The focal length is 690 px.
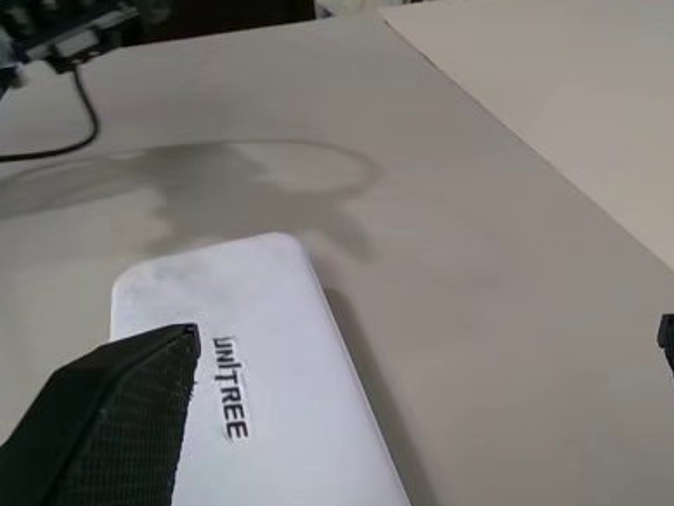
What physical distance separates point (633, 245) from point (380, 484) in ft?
0.658

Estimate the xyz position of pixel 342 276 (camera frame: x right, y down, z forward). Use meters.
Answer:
(0.003, 0.012, 0.335)

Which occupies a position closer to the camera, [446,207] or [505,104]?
[446,207]

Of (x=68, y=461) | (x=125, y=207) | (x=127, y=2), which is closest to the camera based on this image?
(x=68, y=461)

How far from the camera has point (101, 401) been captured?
72 mm

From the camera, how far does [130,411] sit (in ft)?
0.253

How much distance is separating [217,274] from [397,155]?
0.179m

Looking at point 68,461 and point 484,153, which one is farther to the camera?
point 484,153

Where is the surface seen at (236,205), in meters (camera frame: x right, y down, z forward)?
(-0.058, -0.028, 0.408)

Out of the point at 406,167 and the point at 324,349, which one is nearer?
the point at 324,349

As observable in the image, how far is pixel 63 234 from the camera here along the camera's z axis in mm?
398

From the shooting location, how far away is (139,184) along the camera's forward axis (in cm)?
44.1

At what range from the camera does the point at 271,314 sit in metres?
0.286

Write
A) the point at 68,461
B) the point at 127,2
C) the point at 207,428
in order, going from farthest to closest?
the point at 127,2
the point at 207,428
the point at 68,461

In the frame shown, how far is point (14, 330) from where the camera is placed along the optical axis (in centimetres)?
33.0

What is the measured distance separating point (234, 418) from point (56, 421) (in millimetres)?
177

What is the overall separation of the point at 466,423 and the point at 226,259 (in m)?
0.141

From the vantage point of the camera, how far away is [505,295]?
0.310m

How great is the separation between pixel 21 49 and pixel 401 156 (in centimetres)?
22.3

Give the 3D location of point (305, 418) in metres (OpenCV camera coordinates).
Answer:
(-0.011, 0.057, 0.236)

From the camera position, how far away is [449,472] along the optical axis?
0.227 metres

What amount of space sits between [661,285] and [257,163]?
25.8cm

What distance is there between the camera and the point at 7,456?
0.212 ft
